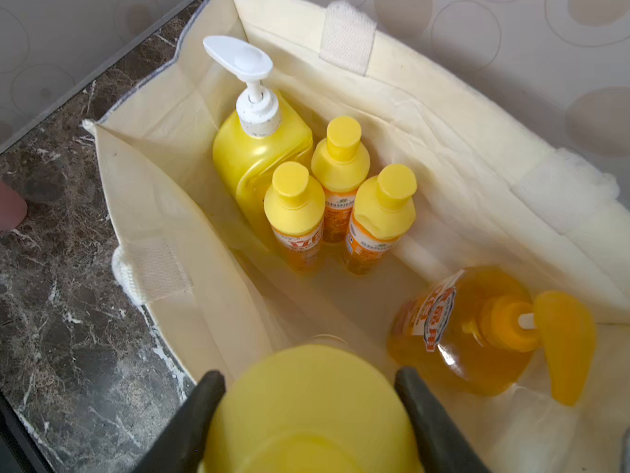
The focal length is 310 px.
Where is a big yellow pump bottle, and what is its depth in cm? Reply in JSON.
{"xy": [262, 138], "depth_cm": 26.4}
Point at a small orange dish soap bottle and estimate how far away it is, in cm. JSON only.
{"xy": [468, 333], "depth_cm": 23.5}
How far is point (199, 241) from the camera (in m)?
0.240
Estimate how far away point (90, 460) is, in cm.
37.6
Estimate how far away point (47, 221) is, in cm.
48.3
